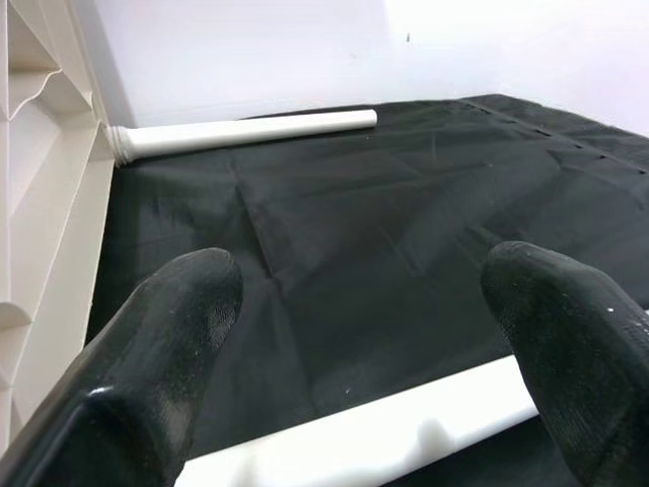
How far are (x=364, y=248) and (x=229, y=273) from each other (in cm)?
33.3

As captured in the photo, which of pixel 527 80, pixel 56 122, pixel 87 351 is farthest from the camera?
pixel 527 80

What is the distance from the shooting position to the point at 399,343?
0.31 meters

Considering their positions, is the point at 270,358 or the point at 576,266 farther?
the point at 270,358

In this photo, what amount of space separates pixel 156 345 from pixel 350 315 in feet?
0.92

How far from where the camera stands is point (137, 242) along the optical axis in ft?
1.36

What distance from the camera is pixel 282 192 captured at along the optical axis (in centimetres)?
51.0

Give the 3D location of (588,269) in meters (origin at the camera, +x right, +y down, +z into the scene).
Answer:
(0.048, 0.005, 0.075)

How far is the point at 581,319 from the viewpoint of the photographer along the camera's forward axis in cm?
6.7

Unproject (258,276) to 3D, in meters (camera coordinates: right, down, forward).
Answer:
(-0.065, 0.029, 0.375)

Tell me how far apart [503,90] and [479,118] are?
0.388ft

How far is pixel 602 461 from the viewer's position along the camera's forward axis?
6.4cm

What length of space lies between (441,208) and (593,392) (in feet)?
1.44

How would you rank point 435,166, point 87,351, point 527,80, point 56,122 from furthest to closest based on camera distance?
point 527,80, point 435,166, point 56,122, point 87,351

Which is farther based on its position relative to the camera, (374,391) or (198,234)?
(198,234)

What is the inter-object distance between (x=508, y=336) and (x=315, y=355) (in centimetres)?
21.8

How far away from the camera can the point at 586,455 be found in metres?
0.07

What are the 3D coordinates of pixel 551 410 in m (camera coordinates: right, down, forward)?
(0.041, 0.031, 0.075)

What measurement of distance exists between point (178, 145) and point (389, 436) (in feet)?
1.69

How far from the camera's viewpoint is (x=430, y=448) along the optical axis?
205 millimetres

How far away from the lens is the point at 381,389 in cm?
26.9

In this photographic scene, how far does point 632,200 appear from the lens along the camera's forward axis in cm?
50.3
